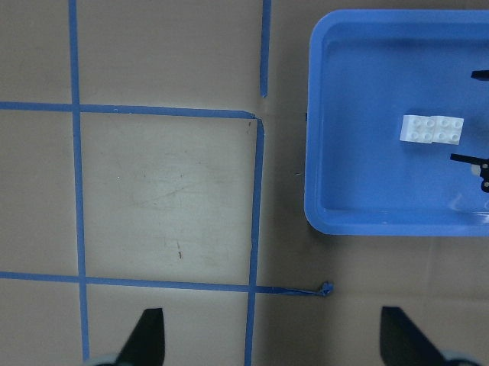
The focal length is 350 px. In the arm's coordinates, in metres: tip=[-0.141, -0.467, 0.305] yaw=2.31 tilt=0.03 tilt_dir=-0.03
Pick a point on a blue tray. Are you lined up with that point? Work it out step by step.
Blue tray: pixel (384, 65)
Going straight down, the gripper lands at: (262, 195)
Gap right in the image ~ 0.152 m
Gap up in the image ~ 0.162 m
Image right, in the arm's axes = (cos(yaw), sin(yaw)) = (cos(2.31), sin(2.31)) = (-0.674, 0.739)
Image up, in the arm's axes = (-sin(yaw), cos(yaw)) = (-0.739, -0.674)
Move = gap right * image right + gap up * image up = 0.152 * (-0.674, 0.739) + 0.162 * (-0.739, -0.674) = (-0.222, 0.003) m
Goal = tip + move = (-0.141, -0.467) + (-0.222, 0.003) = (-0.363, -0.464) m
Length of the move = sqrt((-0.222)**2 + 0.003**2) = 0.222 m
Lined up (within 0.02 m)? 0.222 >= 0.02, so no
